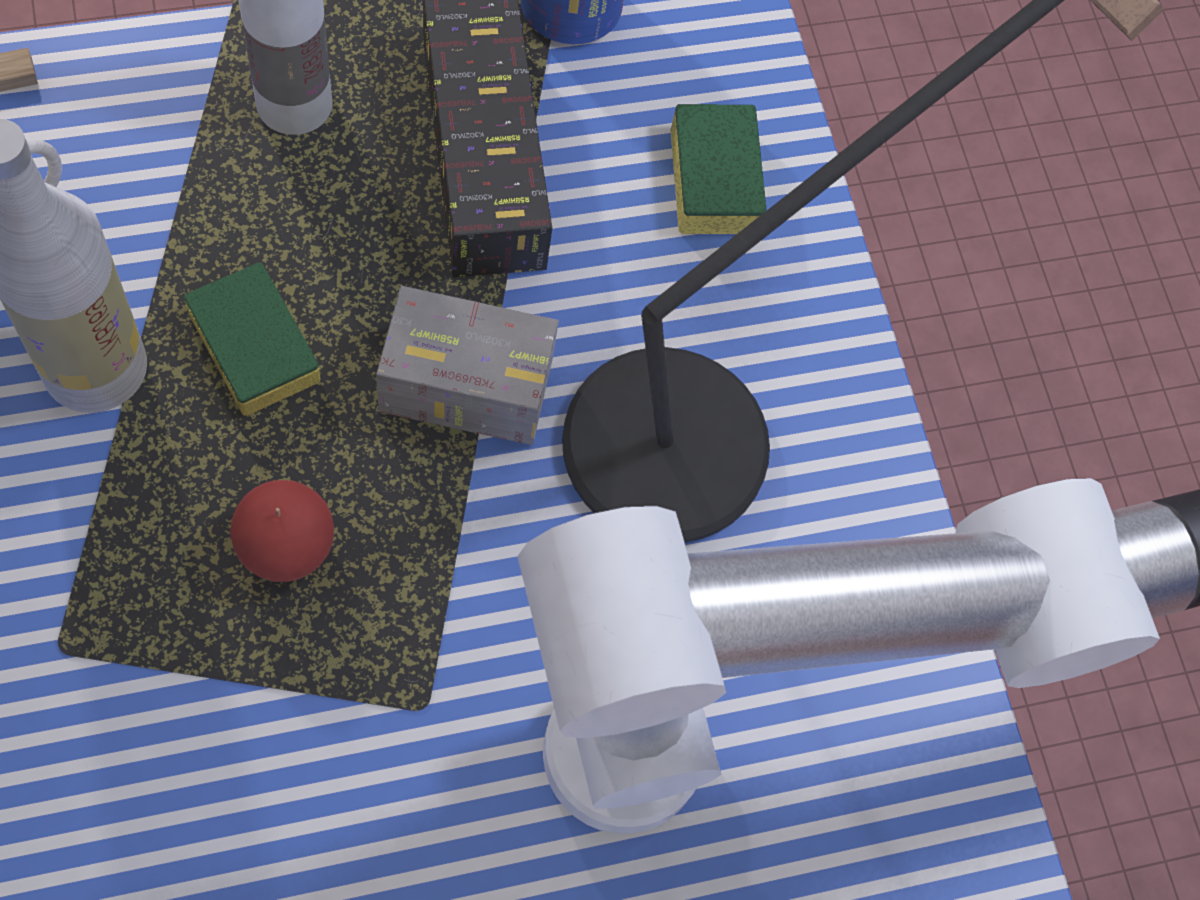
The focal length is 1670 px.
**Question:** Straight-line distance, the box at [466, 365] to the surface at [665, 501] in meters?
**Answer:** 0.17 m

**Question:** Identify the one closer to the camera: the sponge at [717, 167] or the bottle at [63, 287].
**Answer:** The bottle

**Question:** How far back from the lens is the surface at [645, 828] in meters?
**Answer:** 1.13 m

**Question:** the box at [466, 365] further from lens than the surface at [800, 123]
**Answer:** No

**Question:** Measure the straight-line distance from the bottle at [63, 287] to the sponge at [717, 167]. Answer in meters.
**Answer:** 0.51 m

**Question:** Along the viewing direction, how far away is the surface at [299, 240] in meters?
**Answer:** 1.28 m

